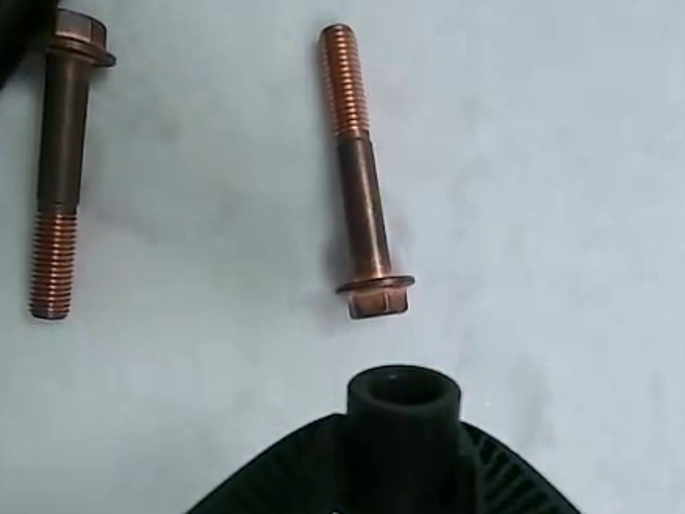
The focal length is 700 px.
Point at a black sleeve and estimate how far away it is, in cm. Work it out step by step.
Position in the image: (401, 513)
Edge pixels: (347, 479), (459, 483)
Size in pixels = √((459 - 347)² + (483 - 479)²) = 112 px
True size ≈ 2.1 cm
Distance = focal length · true size / size in pixels = 700 · 2.1 / 112 = 13.1 cm
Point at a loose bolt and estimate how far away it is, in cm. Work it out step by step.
Position in the image: (362, 169)
Edge pixels: (319, 51), (382, 315)
Size in pixels = √((382 - 319)² + (315 - 51)²) = 271 px
True size ≈ 7.2 cm
Distance = focal length · true size / size in pixels = 700 · 7.2 / 271 = 18.6 cm
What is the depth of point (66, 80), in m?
0.171
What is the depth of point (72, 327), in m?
0.186
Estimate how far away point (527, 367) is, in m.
0.197
